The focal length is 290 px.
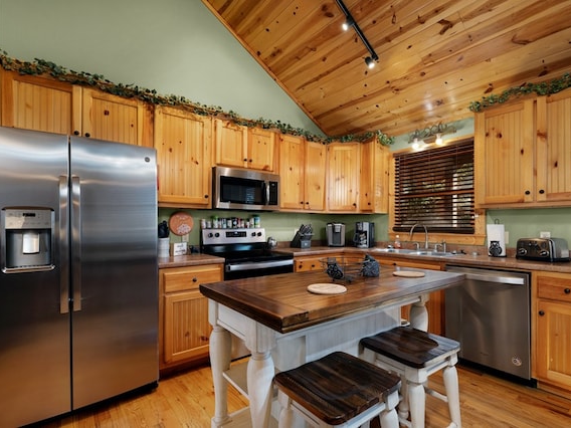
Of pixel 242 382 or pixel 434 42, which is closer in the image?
pixel 242 382

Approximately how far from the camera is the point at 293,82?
387cm

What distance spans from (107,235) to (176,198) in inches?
33.7

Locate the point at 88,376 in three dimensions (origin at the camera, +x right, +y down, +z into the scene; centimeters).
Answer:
(-132, 109, 200)

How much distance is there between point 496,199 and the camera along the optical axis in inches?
106

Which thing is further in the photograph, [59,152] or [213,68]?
[213,68]

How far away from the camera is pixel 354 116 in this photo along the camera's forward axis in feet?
12.8

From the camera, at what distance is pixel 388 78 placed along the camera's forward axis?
3.16 meters

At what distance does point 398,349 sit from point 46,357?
2.12 meters

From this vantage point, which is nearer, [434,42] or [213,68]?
[434,42]

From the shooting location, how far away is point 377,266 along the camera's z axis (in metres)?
1.78

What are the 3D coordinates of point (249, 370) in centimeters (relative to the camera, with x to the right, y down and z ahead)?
(-15, 66, 124)

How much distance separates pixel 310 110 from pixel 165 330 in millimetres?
3292

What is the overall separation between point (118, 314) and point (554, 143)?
3.68 m

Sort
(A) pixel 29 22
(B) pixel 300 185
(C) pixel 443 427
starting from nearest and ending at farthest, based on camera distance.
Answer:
(C) pixel 443 427 → (A) pixel 29 22 → (B) pixel 300 185

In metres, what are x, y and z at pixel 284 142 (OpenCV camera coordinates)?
(0.00, -0.89, 3.62)

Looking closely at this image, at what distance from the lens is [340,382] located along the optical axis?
119 cm

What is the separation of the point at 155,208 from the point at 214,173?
0.88m

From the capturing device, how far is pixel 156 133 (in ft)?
8.96

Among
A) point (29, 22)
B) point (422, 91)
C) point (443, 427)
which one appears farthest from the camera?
point (422, 91)

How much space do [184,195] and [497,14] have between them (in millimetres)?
3081

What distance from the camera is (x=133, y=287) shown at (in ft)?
7.12

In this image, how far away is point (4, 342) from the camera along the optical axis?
176 centimetres
